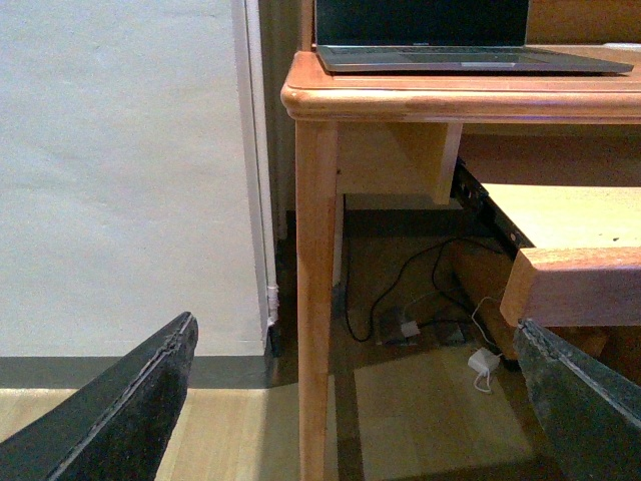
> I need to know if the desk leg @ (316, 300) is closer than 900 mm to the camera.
Yes
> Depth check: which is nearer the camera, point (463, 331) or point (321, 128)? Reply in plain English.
The closer one is point (321, 128).
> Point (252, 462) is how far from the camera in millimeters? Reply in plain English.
About 807 mm.
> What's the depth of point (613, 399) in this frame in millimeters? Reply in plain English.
Its depth is about 72 mm.
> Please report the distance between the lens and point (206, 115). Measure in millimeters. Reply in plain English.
Around 630 mm.
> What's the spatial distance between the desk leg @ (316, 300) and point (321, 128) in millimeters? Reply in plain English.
roughly 190 mm
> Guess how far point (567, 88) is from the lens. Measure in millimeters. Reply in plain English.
Approximately 332 mm.
